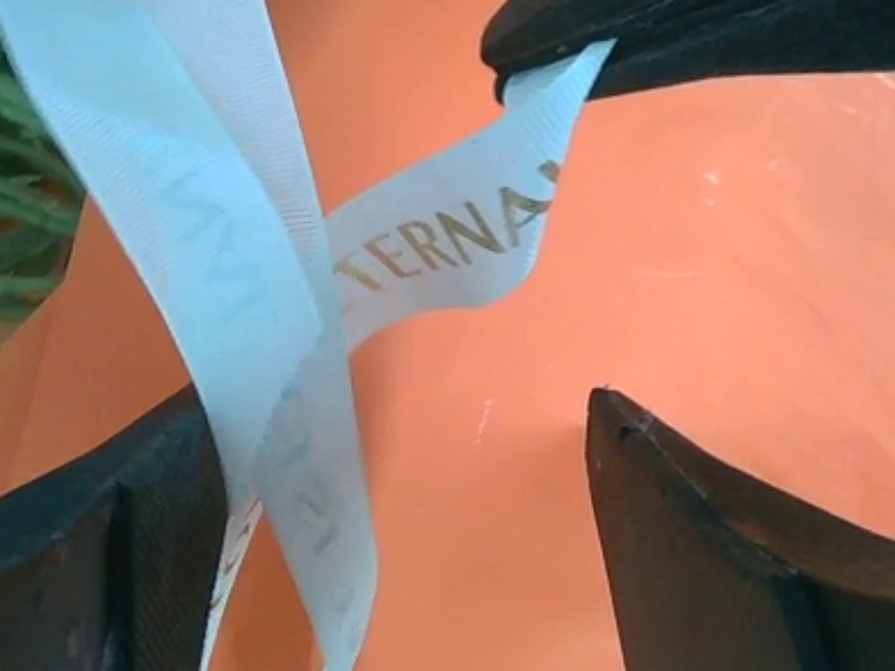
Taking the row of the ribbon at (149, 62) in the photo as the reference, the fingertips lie below it.
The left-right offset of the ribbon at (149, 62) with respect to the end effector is 0.039 m left.
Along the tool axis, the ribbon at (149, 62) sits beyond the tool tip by 0.029 m.
